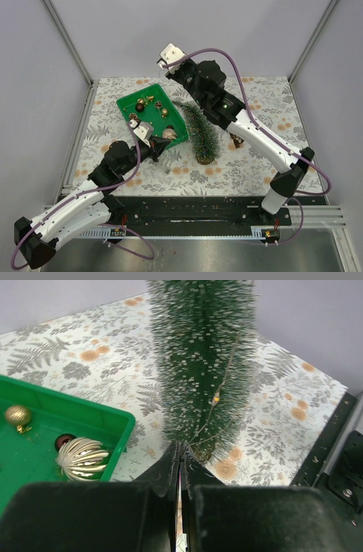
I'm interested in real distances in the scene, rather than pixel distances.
How distant is the spot at [51, 478] from the spot at [164, 520]?
36.8 cm
How distant is the spot at [97, 426] from the spot at [271, 433]?
36.4 cm
How distant is the spot at [28, 350] from the spot at [342, 416]?
80.0 cm
How far off is the spot at [164, 520] from whoever took this picture?
5.3 cm
Depth comparison between the spot at [97, 426] and the spot at [271, 433]: which is farther?
the spot at [271, 433]
Out of the spot at [51, 478] and the spot at [342, 416], which is closer in?
the spot at [51, 478]
